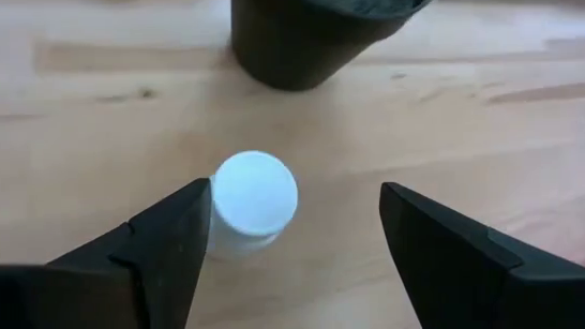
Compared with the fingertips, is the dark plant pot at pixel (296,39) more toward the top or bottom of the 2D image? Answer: top
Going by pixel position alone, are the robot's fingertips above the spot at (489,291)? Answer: yes
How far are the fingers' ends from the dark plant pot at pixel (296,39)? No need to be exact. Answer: ~108 mm
